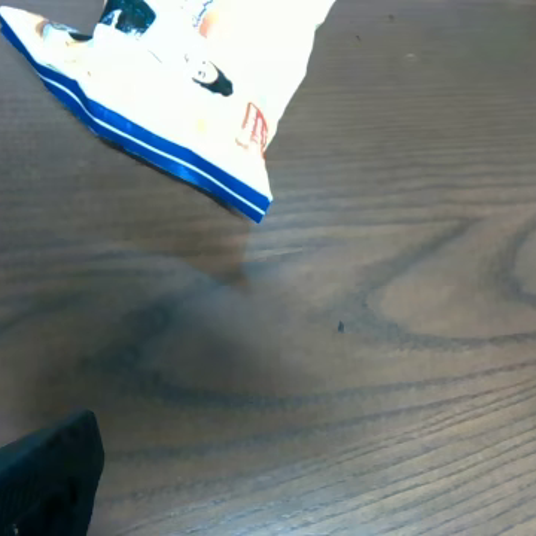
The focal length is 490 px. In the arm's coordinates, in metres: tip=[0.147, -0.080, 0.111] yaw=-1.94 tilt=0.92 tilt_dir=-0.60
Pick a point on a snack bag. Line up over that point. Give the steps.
Snack bag: at (179, 81)
Going straight down, the gripper lands at: (243, 467)
Gap right in the image: about -0.045 m
Gap up in the image: about 0.136 m
Image right, in the arm's axes = (cos(yaw), sin(yaw)) = (cos(-1.94), sin(-1.94)) = (-0.361, -0.933)
Image up, in the arm's axes = (-sin(yaw), cos(yaw)) = (0.933, -0.361)
Move = gap right * image right + gap up * image up = -0.045 * (-0.361, -0.933) + 0.136 * (0.933, -0.361) = (0.143, -0.007) m
Goal = tip + move = (0.147, -0.080) + (0.143, -0.007) = (0.290, -0.087) m
Length of the move = sqrt(0.143^2 + (-0.007)^2) = 0.143 m
Already lined up (within 0.02 m)? 0.143 >= 0.02, so no
